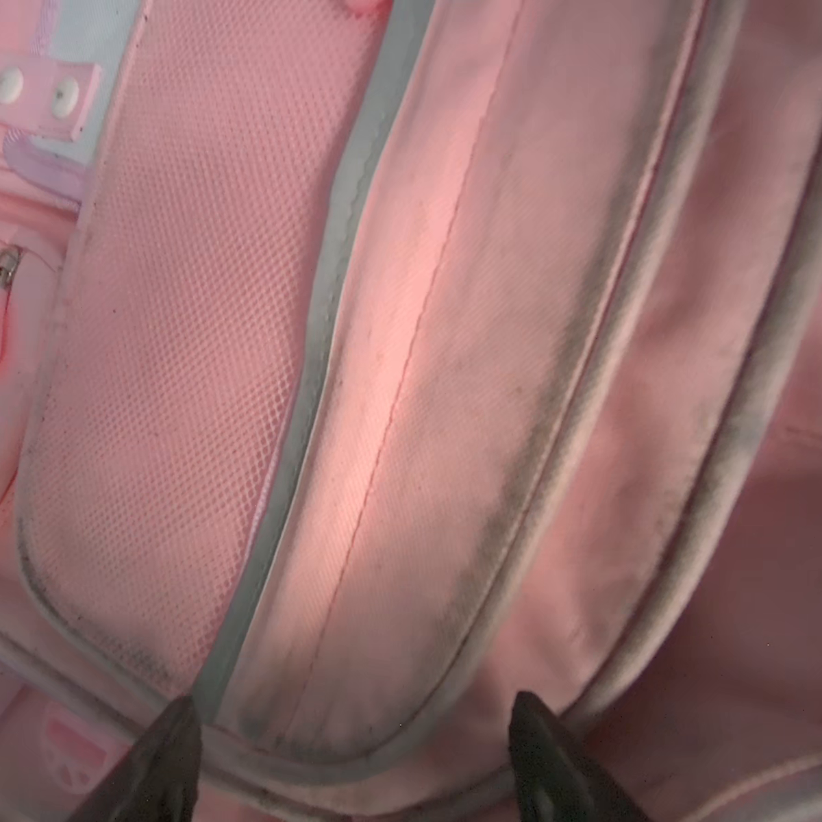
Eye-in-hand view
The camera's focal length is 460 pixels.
### If the end effector wanted to touch the bag at (475, 309), how should it shift along each of its own axes? Use a full sentence.
Getting the fingertips onto the bag at (475, 309) requires moving 2.7 centimeters right, 6.9 centimeters up and 3.4 centimeters forward.

